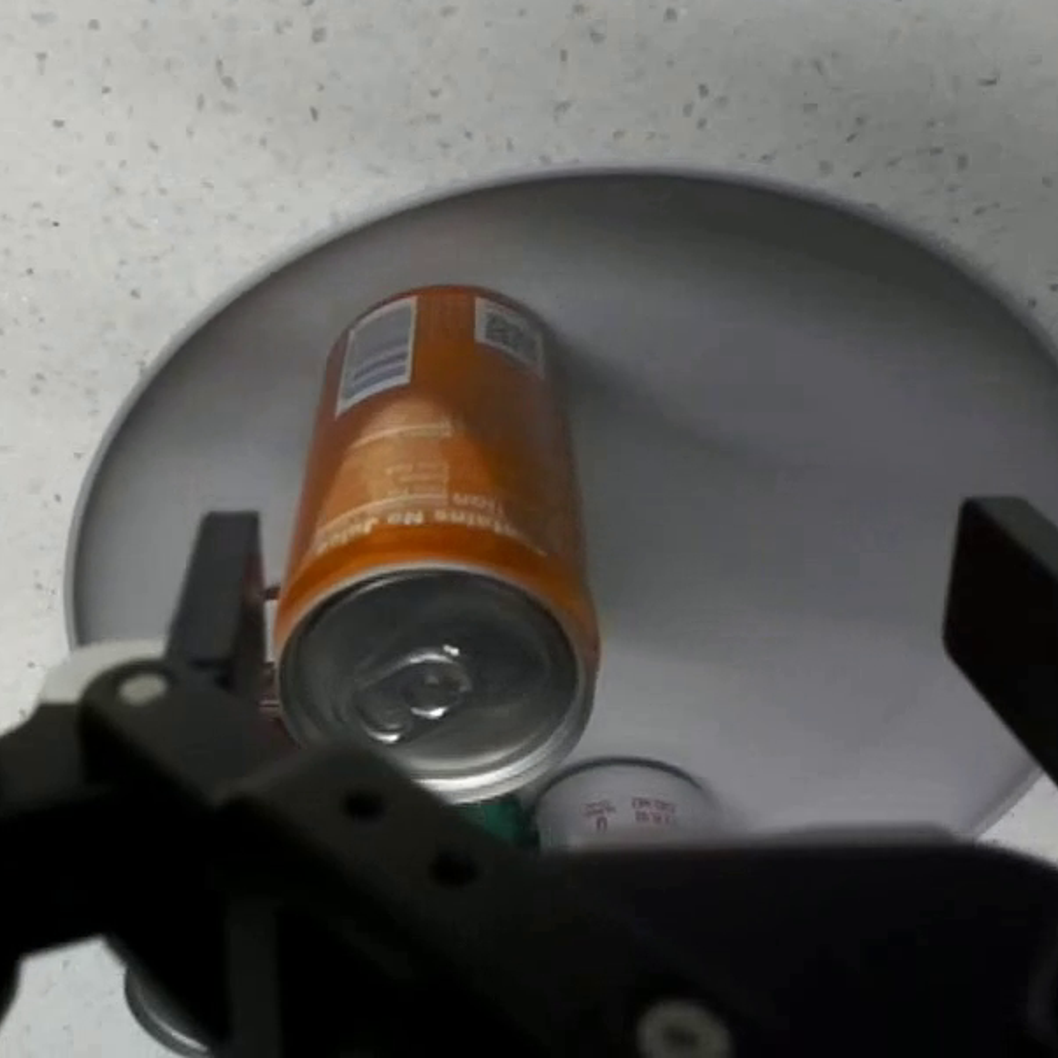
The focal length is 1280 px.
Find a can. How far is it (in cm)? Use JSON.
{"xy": [436, 613], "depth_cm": 21.1}
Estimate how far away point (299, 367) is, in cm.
30.5
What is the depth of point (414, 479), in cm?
22.4
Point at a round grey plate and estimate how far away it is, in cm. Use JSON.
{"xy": [818, 385], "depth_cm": 29.9}
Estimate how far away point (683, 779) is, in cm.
37.1
